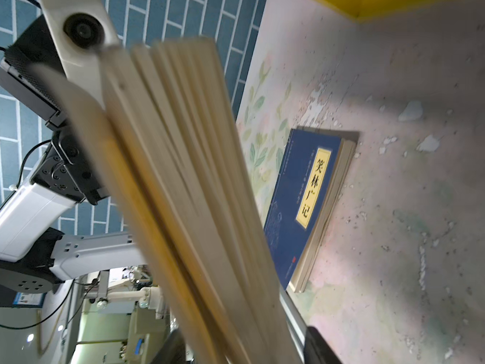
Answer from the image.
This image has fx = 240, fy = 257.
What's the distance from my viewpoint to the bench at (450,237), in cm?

17.8

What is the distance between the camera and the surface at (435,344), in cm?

17.1

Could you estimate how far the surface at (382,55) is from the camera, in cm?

26.4

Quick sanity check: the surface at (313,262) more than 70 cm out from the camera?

no

